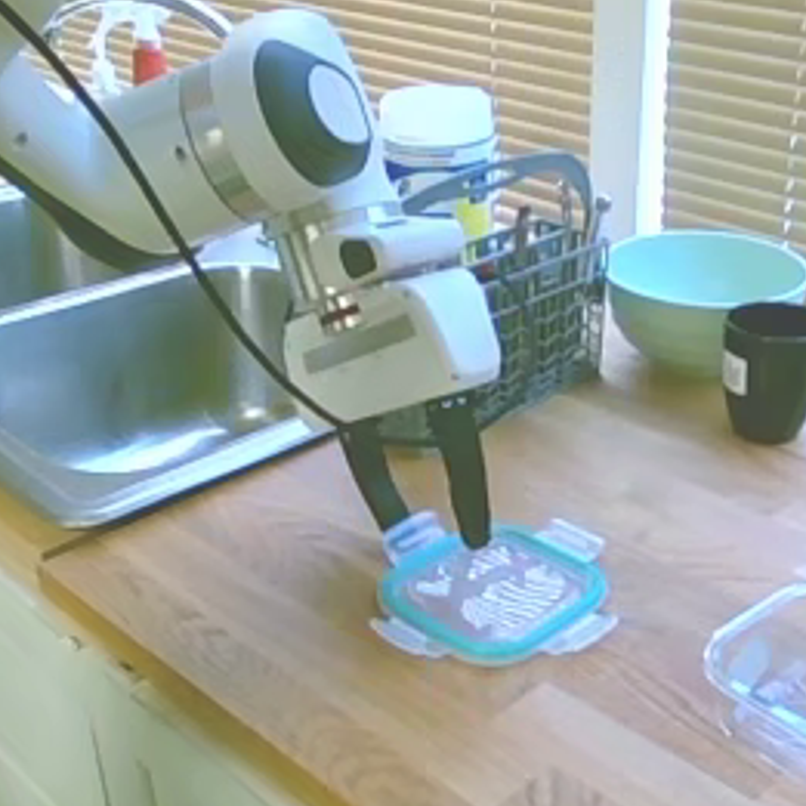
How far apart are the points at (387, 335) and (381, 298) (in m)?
0.032
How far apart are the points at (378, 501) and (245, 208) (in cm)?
23.5
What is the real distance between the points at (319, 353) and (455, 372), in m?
0.153
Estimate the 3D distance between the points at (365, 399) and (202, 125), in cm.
21.0
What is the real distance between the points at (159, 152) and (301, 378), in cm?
22.1
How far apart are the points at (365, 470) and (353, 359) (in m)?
0.086
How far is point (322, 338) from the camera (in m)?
0.819
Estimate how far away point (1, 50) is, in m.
0.513
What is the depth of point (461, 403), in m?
0.754
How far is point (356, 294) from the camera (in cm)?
74.9
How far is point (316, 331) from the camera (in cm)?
81.8
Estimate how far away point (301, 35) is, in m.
0.726
